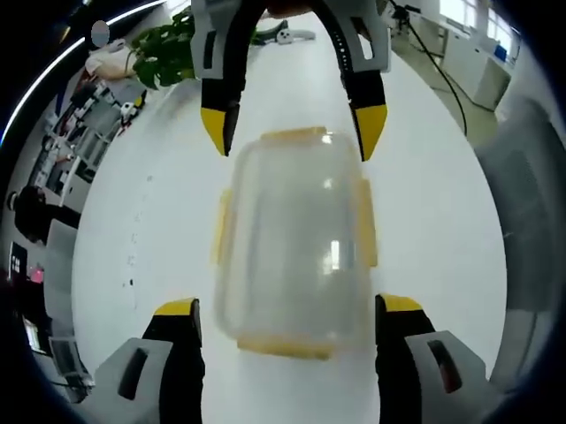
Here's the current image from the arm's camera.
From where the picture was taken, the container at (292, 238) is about 199 mm away.
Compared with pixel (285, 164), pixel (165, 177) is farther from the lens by 53 mm.
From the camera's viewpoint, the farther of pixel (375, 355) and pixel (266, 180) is pixel (266, 180).
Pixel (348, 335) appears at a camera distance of 149 mm.
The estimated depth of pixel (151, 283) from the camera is 216 mm.
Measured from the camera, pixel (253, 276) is 193 mm away.
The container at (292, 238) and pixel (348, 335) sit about 119 mm from each other.
